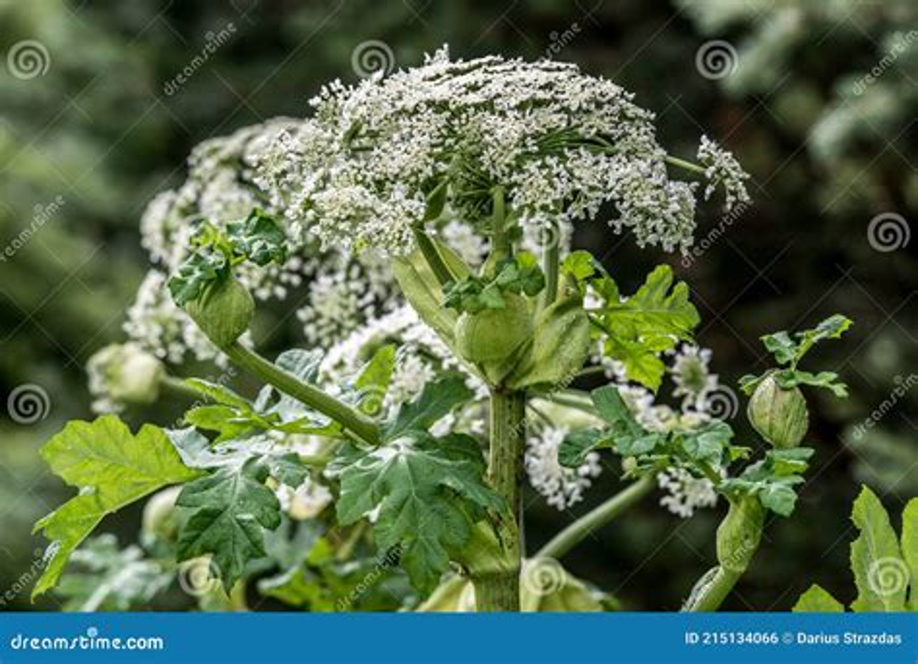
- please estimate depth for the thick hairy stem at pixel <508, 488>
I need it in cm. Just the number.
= 185.8
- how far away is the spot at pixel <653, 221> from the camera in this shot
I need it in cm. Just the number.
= 182.9
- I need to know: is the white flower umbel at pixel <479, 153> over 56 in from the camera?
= yes
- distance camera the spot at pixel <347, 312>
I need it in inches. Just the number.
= 99.9
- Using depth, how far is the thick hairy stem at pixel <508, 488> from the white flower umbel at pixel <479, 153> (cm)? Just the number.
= 26.7
